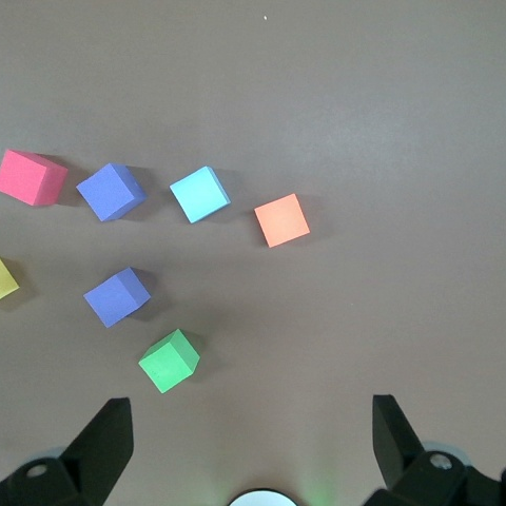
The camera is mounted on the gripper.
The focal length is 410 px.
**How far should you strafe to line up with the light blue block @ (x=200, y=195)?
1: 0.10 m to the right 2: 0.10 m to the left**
2

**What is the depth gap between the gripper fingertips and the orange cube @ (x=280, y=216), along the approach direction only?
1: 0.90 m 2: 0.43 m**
2

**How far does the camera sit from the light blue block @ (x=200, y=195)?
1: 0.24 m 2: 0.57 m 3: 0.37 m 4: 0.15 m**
2

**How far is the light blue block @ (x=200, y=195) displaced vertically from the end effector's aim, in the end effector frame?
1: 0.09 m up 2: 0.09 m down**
1

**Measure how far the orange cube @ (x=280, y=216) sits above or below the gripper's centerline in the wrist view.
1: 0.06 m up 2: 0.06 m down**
1

